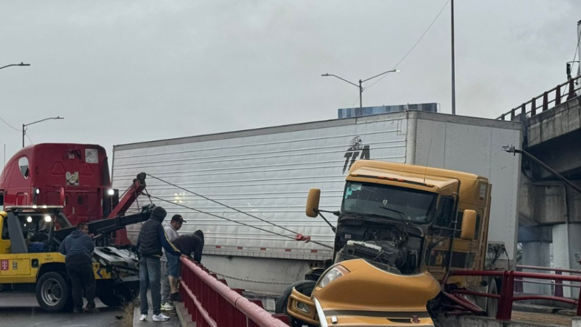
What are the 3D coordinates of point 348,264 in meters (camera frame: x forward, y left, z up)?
(12.60, -0.74, -1.30)

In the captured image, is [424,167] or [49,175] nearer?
[424,167]

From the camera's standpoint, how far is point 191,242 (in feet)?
60.3

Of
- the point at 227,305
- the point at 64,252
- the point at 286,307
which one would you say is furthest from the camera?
the point at 64,252

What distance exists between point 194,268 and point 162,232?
3.68m

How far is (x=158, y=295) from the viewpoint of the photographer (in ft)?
47.7

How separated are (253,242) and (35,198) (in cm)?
575

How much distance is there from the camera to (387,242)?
559 inches

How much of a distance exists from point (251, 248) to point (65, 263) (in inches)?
219

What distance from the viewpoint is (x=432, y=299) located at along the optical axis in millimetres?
13001

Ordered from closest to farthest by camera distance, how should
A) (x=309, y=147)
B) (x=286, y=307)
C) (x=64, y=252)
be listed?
(x=286, y=307)
(x=64, y=252)
(x=309, y=147)

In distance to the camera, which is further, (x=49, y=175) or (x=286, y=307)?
(x=49, y=175)

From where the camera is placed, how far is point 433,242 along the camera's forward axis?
566 inches

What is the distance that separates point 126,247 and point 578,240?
874 inches

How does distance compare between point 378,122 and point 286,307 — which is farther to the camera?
point 378,122

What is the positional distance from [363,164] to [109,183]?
10.4m

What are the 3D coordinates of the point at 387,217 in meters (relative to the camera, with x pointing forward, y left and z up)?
(14.62, -1.44, -0.81)

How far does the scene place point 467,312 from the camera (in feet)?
50.5

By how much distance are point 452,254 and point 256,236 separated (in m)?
6.83

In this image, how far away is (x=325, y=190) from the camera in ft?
63.6

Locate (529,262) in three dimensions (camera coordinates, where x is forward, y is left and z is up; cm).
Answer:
(4783, -1160, -480)

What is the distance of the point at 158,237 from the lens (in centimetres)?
1511

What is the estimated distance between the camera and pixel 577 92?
37261 mm
